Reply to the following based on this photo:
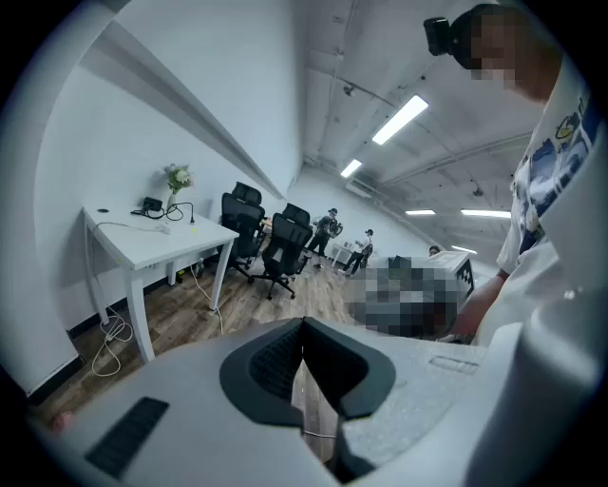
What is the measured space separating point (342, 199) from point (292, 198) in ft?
6.62

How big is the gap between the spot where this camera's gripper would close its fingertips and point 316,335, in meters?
0.03

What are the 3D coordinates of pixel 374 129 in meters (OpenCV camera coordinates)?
(1.581, -2.507, 2.501)

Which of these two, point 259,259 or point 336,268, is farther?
point 336,268

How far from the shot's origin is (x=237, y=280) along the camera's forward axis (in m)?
1.81

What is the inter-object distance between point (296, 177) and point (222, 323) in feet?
18.12

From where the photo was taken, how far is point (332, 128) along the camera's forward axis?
3.05 meters

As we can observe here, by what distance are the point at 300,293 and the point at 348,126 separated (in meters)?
3.75

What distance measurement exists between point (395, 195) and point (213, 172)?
238.92 inches

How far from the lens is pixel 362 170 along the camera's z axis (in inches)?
181.89

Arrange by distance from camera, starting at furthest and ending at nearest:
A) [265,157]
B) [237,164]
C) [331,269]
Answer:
1. [331,269]
2. [265,157]
3. [237,164]

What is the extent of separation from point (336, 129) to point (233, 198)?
3281 mm

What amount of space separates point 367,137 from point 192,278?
436.8 centimetres

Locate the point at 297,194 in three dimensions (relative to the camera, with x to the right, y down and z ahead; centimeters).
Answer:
(-22.4, -190.8, 549.5)

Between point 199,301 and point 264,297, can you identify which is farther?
point 264,297

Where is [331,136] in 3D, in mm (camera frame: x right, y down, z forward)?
(758, -2925, 3382)

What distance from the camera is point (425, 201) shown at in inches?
173.46

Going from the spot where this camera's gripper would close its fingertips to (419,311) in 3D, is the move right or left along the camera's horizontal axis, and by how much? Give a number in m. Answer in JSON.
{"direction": "right", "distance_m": 0.129}

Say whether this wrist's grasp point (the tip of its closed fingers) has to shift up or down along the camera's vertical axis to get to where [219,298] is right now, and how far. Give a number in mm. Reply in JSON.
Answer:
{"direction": "down", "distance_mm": 537}

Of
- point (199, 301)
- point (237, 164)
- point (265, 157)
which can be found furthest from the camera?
point (265, 157)

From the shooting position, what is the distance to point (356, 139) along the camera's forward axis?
122.69 inches

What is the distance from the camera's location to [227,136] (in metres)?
1.05

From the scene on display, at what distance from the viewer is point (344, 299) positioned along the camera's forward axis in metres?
2.65

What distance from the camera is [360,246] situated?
4873 mm

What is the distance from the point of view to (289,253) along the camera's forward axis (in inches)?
67.61

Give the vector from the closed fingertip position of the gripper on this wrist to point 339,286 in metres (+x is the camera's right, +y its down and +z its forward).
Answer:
(0.843, 0.987, 3.133)
